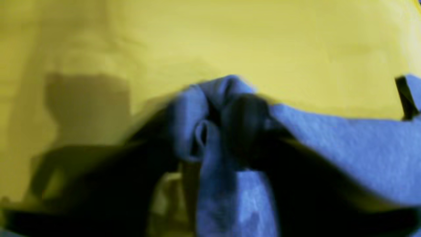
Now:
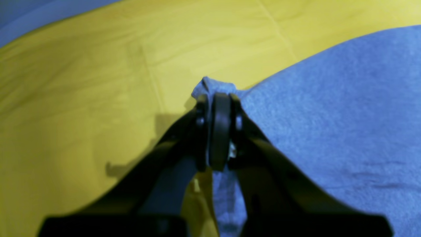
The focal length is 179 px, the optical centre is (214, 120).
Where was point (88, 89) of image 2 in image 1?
out of view
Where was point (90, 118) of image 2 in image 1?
out of view
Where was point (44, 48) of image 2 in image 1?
out of view
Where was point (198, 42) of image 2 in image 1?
out of view
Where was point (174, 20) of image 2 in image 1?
out of view
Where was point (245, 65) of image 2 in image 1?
out of view
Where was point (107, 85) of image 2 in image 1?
out of view
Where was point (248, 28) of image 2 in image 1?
out of view
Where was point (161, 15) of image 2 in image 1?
out of view
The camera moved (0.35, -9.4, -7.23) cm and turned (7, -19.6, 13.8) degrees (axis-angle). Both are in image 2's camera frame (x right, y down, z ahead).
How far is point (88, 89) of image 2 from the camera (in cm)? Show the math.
In image 1: out of view, so can't triangulate
Depth ~ 26.0 cm
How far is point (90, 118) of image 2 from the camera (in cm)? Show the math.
In image 1: out of view, so can't triangulate
Depth ~ 24.8 cm
